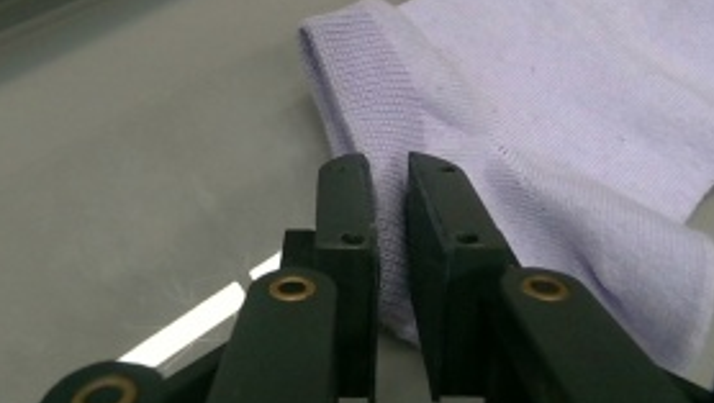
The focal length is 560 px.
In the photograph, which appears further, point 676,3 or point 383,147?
point 676,3

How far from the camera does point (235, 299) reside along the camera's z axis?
0.363ft

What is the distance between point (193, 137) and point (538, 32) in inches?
3.42

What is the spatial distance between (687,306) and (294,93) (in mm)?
93

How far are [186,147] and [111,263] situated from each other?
3.0 cm

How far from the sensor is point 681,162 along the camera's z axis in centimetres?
12.6

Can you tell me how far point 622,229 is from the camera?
0.370ft

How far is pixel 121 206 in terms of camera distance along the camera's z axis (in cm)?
11.6

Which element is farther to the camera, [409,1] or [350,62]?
[409,1]

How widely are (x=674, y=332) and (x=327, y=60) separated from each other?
0.280 ft

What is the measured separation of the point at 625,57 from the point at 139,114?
115 millimetres

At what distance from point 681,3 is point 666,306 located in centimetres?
8.3

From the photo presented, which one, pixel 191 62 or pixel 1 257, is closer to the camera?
pixel 1 257

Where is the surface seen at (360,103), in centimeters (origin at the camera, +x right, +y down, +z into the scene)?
(0.1, -2.0, 11.2)

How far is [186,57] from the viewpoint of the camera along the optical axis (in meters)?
0.13

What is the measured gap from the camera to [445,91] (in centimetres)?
12.1

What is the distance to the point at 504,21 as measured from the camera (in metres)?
0.14

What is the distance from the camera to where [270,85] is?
0.13 meters

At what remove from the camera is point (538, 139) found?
122 mm

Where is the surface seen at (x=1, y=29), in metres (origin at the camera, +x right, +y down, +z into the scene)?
(-0.088, -0.042, 0.130)

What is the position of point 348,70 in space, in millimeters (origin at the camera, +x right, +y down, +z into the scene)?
(-2, -27, 115)
